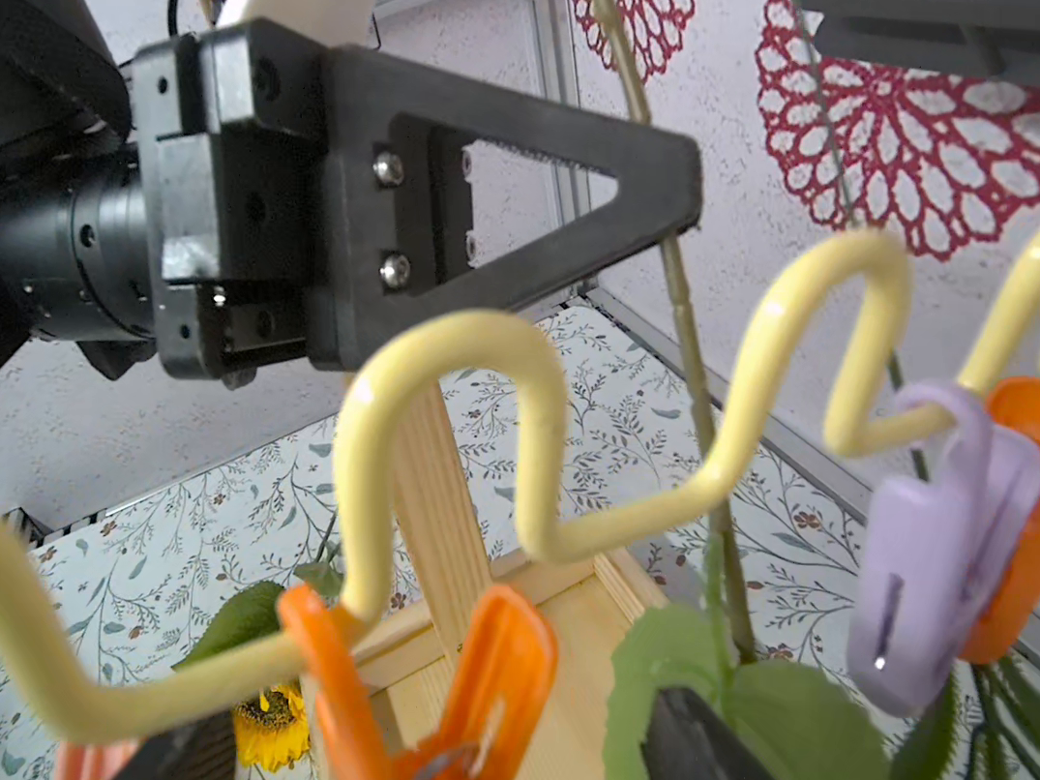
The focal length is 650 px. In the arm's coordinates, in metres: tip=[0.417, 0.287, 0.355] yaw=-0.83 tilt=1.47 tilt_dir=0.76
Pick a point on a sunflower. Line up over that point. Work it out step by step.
Sunflower: pixel (269, 722)
Where the gripper would land: (443, 728)
Gap right in the picture ≈ -0.195 m
Gap up in the picture ≈ 0.206 m
Picture right, in the arm's axes = (cos(yaw), sin(yaw)) = (cos(-0.83), sin(-0.83)) = (0.675, -0.738)
Picture up, in the arm's axes = (-sin(yaw), cos(yaw)) = (0.738, 0.675)
Move = gap right * picture right + gap up * picture up = -0.195 * (0.675, -0.738) + 0.206 * (0.738, 0.675) = (0.020, 0.283) m
Goal = tip + move = (0.417, 0.287) + (0.020, 0.283) = (0.437, 0.570) m
Length of the move = sqrt(0.020^2 + 0.283^2) = 0.284 m
Already lined up (within 0.02 m)? 0.284 >= 0.02, so no
